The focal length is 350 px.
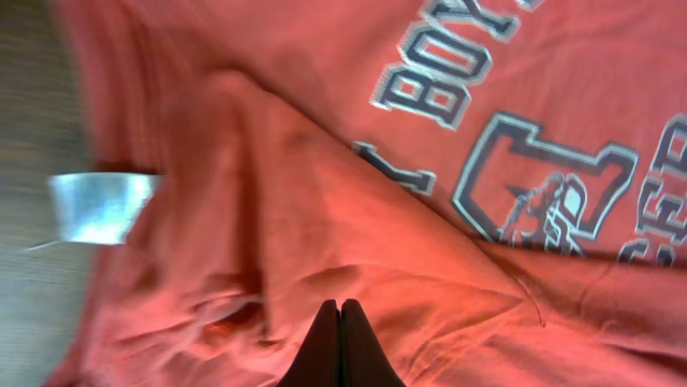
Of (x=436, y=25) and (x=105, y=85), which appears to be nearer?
(x=105, y=85)

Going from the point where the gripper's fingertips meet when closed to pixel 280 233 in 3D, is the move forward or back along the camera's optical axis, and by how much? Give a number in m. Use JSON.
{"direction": "forward", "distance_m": 0.067}

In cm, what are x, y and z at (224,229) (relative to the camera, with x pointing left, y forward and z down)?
(5.4, 15.8, 1.6)

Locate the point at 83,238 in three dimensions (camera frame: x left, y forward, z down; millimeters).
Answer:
(111, 146, 19)

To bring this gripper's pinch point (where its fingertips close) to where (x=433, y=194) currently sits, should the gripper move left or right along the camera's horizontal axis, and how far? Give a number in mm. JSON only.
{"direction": "right", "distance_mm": 48}

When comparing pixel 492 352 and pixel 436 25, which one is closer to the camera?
pixel 436 25

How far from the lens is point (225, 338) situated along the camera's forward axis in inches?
6.67

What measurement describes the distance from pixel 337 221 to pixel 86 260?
11.1 cm

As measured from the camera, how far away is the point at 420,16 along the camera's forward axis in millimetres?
157

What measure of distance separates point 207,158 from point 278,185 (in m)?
0.032

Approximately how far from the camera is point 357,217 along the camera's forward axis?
16.8 centimetres

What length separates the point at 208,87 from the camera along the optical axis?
0.473 feet

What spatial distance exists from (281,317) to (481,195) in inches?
4.85

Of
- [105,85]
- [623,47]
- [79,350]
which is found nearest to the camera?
[105,85]

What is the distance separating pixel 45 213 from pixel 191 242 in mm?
58

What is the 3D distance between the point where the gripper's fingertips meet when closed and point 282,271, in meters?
0.076

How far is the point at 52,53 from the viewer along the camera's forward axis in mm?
129

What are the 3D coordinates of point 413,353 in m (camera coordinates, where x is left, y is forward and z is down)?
(-0.039, 0.195, 0.089)

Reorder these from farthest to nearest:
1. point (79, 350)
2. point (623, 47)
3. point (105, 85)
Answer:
1. point (623, 47)
2. point (79, 350)
3. point (105, 85)

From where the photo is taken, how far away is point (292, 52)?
0.150 m

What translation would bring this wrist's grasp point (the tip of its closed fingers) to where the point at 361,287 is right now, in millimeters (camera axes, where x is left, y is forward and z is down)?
(-10, 85, 14)

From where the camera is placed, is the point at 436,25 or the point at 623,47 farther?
the point at 623,47

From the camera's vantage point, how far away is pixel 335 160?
0.163 metres

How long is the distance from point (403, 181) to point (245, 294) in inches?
3.74

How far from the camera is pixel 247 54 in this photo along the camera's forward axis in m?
0.145

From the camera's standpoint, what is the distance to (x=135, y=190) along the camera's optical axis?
147mm
